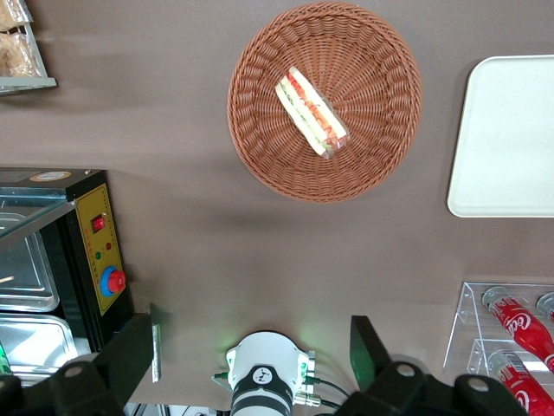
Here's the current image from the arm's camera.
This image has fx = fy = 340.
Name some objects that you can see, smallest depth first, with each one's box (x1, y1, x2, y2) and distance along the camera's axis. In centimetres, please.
wrapped sandwich: [275, 67, 350, 159]; 47.4 cm
brown wicker basket: [228, 3, 422, 203]; 52.6 cm
gray metal rack: [0, 23, 57, 94]; 55.5 cm
red soda bottle: [482, 286, 554, 373]; 55.7 cm
white rectangular tray: [448, 55, 554, 218]; 57.6 cm
black toaster oven: [0, 167, 133, 385]; 58.6 cm
red soda bottle: [488, 350, 554, 416]; 59.3 cm
silver metal tray: [0, 212, 59, 313]; 61.9 cm
silver metal tray: [0, 314, 78, 385]; 67.0 cm

